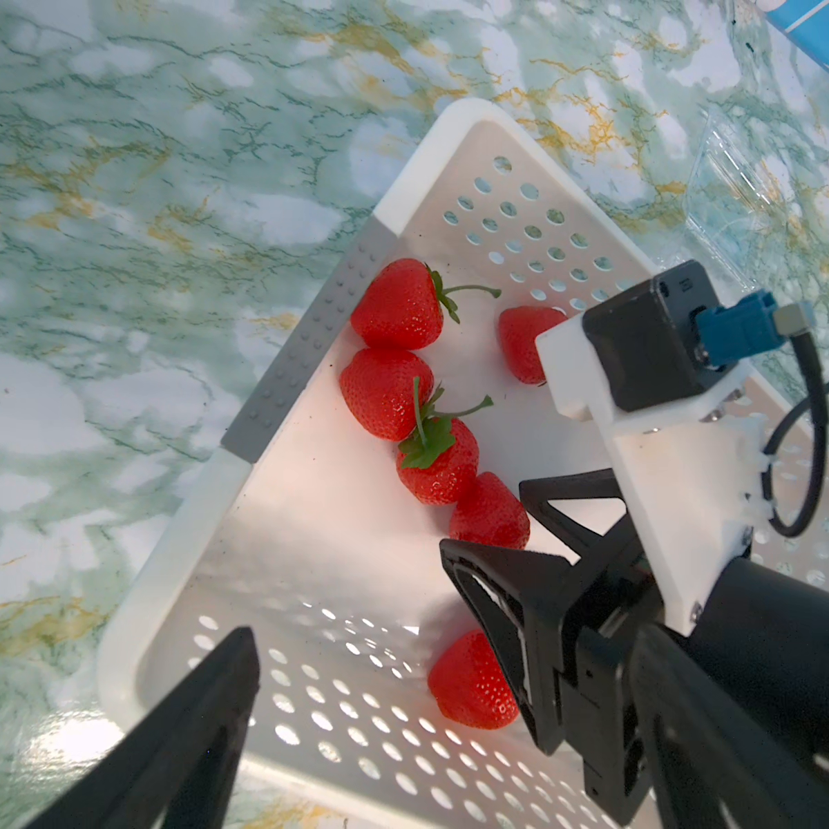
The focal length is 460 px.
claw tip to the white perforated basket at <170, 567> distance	0.07 m
